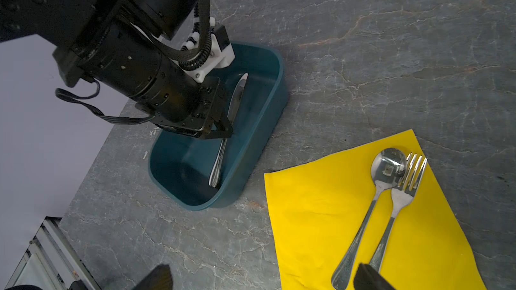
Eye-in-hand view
Q1. In photo terms, if a rope tied to the fork seen at (x=397, y=207) is pulled leftwards, does the fork seen at (x=397, y=207) move toward the centre or away from the centre? Answer in JSON.
A1. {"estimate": "toward the centre"}

Q2. Suppose a fan blew on the spoon seen at (x=367, y=222) from the side that faces the centre of the picture. Which way would it get pushed, left or right? Answer in JSON.
A2. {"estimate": "right"}

